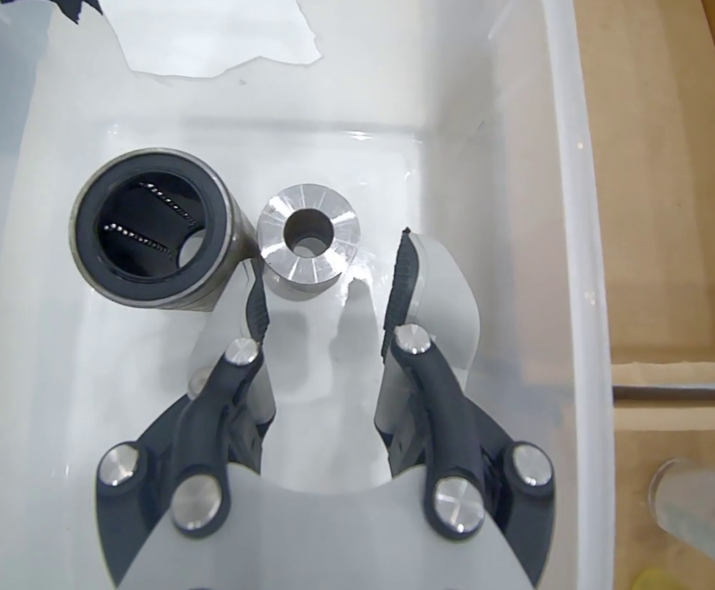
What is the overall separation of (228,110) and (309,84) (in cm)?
4.8

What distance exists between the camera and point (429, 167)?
18.2 centimetres

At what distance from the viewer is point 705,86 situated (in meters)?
0.205

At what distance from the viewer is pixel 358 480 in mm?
174

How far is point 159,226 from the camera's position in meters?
0.135

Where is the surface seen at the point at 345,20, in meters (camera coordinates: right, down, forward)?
(-0.005, -0.099, 0.115)

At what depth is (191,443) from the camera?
0.069m

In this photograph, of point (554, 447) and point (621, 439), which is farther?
point (621, 439)

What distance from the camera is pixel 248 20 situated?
113 mm

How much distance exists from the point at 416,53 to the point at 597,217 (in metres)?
0.096

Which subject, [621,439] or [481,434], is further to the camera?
[621,439]

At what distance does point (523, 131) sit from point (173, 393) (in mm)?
182

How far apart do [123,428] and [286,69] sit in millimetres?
180

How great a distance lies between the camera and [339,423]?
175 mm

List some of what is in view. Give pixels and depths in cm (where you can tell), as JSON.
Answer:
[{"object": "small silver sleeve", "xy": [309, 240]}, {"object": "torn white label", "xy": [210, 13], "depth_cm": 11.0}, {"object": "bigger black-ended bearing", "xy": [155, 227], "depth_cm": 13.4}]

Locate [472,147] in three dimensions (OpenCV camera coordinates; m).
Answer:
(0.046, -0.060, 0.139)

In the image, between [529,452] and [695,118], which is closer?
[529,452]

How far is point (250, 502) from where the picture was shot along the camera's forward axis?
6.0 cm
